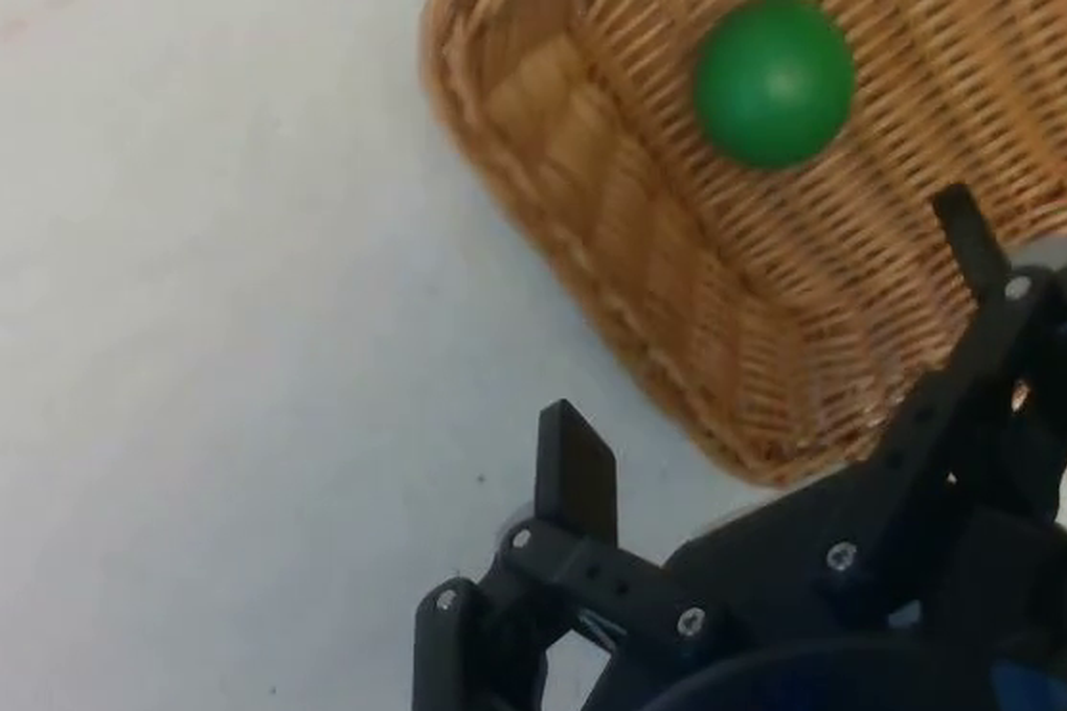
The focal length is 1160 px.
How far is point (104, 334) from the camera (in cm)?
41.1
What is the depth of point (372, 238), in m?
0.385
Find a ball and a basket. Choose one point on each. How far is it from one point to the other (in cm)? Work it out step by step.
Ball: pixel (772, 79), depth ≈ 31.6 cm
Basket: pixel (633, 250), depth ≈ 33.9 cm
Difference in the image plane ≈ 5.6 cm
Depth difference = 33.9 − 31.6 = 2.3 cm
Distance = √(difference in the image plane² + depth difference²) = √(5.6² + 2.3²) = 6.1 cm
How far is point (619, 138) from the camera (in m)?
0.344
